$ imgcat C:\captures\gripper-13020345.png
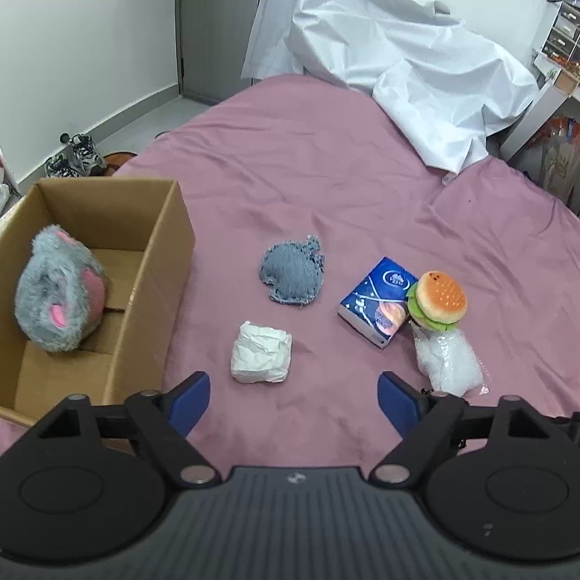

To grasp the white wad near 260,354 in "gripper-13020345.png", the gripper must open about 4.6 cm.
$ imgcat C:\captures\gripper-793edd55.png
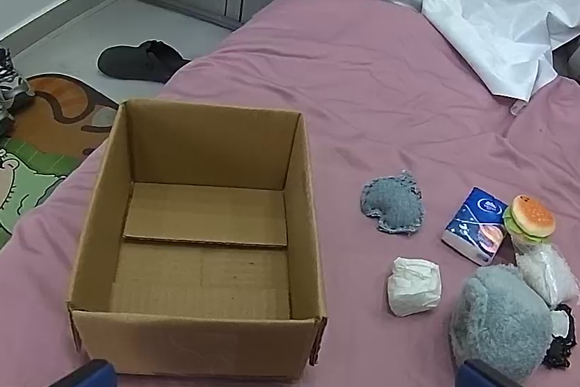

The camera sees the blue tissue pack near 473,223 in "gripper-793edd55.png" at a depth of 46.7 cm.
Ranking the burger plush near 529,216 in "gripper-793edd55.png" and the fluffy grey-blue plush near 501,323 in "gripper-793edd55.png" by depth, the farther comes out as the burger plush.
